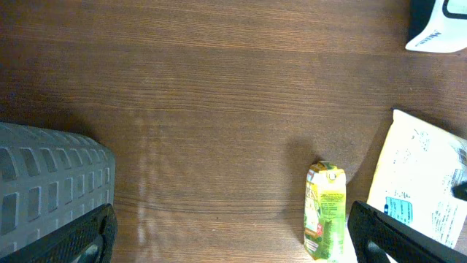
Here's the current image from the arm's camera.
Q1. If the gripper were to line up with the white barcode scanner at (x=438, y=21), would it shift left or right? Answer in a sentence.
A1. With respect to the fingers, the white barcode scanner at (x=438, y=21) is located on the right.

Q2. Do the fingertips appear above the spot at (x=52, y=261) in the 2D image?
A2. Yes.

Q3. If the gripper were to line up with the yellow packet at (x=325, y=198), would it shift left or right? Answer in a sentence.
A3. With respect to the fingers, the yellow packet at (x=325, y=198) is located on the right.

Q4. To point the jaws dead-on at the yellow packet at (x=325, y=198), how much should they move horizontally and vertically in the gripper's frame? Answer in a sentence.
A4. It's 12.5 centimeters right and 15.3 centimeters down in the gripper's frame.

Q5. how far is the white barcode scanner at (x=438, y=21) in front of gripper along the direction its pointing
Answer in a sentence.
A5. Counting only the direction the gripper points, the white barcode scanner at (x=438, y=21) is ahead of the jaw tips by 29.1 centimeters.

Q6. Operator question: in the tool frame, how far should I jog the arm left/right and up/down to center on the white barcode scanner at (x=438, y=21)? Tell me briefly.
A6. Go 28.4 centimeters right and 6.6 centimeters up.

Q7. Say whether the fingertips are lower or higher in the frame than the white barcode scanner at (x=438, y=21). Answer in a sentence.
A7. The fingertips are lower in the frame.

